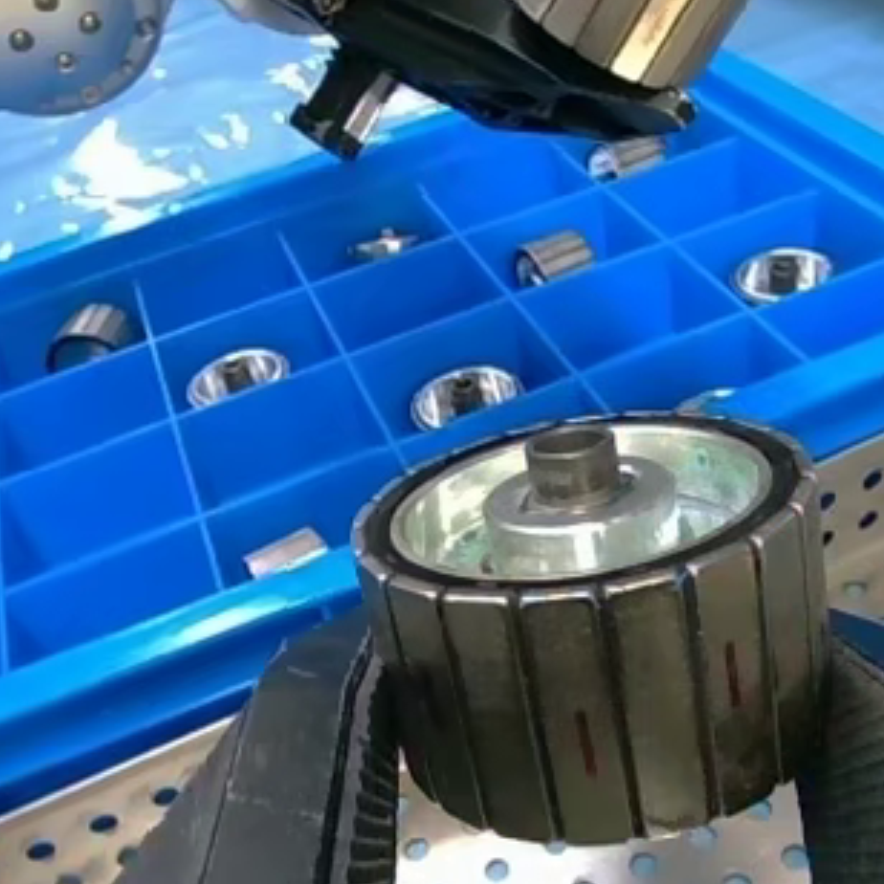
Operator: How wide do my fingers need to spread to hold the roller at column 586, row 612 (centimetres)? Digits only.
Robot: 3.4
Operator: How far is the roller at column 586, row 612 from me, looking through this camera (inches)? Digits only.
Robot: 3.0
